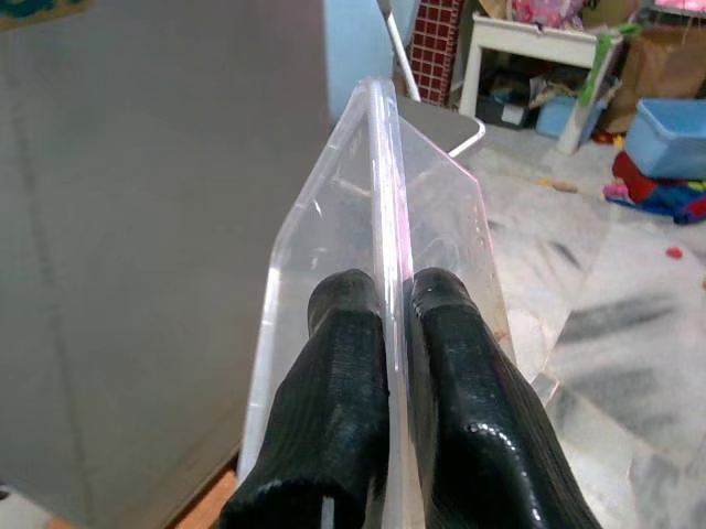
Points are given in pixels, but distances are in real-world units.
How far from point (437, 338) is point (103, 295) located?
0.370 metres

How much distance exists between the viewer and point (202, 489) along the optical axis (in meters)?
0.616

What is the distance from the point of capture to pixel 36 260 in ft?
1.024

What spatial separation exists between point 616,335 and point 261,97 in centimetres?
96.2

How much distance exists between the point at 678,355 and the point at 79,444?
112.1cm

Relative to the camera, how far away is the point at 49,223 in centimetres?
30.8

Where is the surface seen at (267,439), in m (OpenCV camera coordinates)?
(-0.012, 0.024, 0.060)

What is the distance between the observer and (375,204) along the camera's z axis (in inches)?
4.52

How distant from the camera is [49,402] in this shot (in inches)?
14.53

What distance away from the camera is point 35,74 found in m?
0.264

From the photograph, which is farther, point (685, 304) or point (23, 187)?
point (685, 304)

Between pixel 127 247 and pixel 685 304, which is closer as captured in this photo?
pixel 127 247

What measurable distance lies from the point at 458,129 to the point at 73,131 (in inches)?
29.68

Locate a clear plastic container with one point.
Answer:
[375, 176]

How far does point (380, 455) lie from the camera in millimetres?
60

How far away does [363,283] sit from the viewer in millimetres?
94

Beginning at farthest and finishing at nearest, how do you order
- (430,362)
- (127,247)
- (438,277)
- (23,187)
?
1. (127,247)
2. (23,187)
3. (438,277)
4. (430,362)

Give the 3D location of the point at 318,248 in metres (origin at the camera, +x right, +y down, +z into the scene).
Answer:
(-0.016, -0.006, 0.190)
